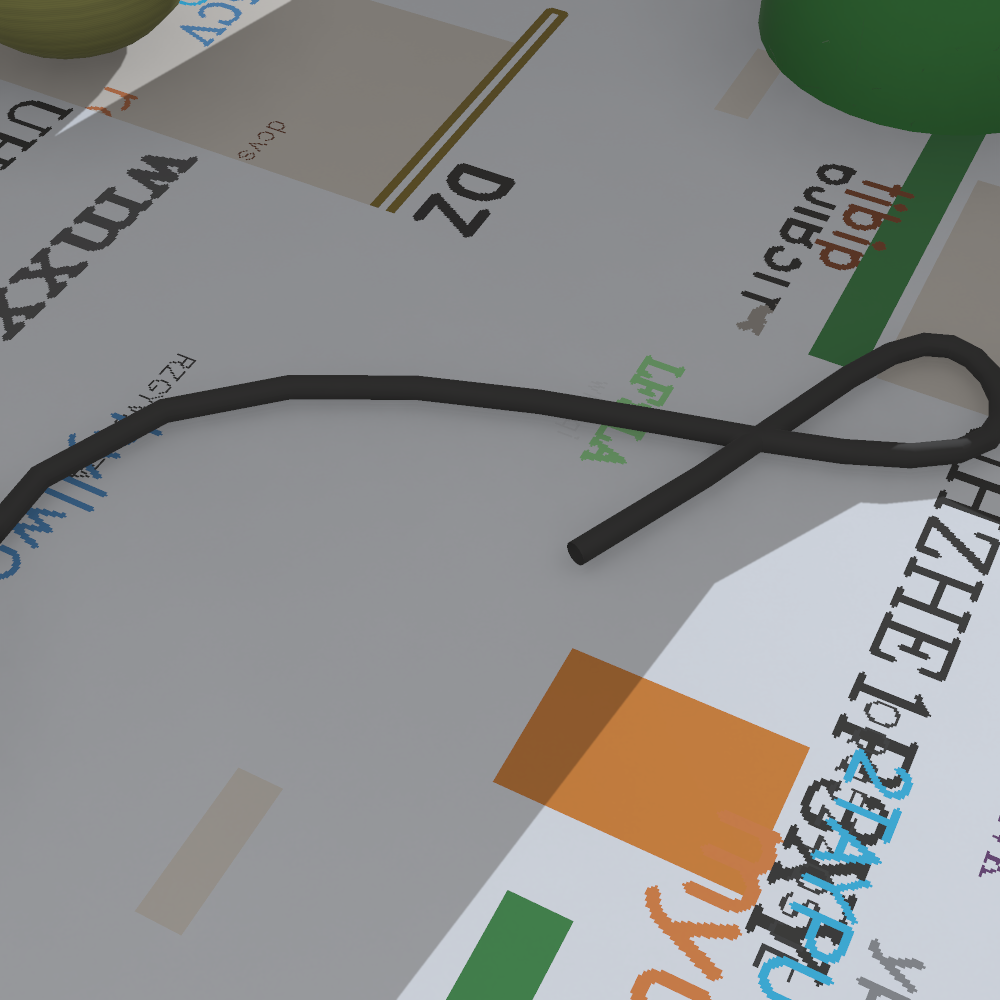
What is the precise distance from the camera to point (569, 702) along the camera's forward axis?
276mm

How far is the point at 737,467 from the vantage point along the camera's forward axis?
30.9 centimetres

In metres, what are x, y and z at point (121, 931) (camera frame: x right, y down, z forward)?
(-0.059, 0.067, 0.248)

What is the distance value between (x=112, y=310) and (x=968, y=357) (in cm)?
18.1

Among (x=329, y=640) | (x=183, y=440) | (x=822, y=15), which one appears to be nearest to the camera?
(x=329, y=640)

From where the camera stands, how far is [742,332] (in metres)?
0.337

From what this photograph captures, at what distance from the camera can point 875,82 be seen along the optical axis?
378 millimetres

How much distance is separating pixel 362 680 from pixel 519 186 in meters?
0.141

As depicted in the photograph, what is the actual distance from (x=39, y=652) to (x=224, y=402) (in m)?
0.065

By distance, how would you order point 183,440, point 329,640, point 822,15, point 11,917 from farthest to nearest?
1. point 822,15
2. point 183,440
3. point 329,640
4. point 11,917

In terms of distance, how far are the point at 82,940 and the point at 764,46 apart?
0.278 m

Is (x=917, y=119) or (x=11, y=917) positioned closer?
(x=11, y=917)

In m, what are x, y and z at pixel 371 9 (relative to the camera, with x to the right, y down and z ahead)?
(-0.034, -0.129, 0.418)

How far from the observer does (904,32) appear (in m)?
0.365

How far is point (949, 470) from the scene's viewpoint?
312 millimetres

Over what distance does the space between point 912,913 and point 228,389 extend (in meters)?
0.163

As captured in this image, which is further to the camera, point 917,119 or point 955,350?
point 917,119

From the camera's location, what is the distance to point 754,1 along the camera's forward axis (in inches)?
16.56

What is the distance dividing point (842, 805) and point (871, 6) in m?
0.196

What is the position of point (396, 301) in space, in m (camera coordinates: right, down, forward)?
(-0.022, -0.043, 0.343)

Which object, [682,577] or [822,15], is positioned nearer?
[682,577]

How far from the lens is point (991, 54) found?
1.199 ft

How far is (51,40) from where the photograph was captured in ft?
1.239
